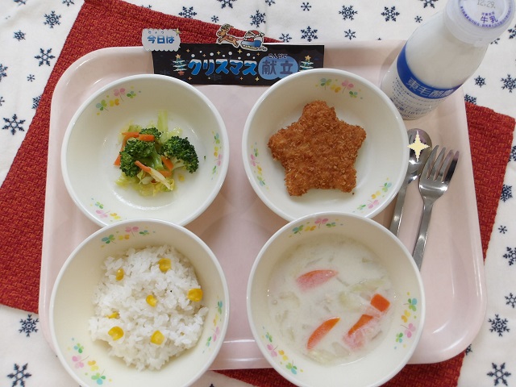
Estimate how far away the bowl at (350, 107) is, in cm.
36.2
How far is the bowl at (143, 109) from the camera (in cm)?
36.2
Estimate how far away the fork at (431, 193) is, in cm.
36.3
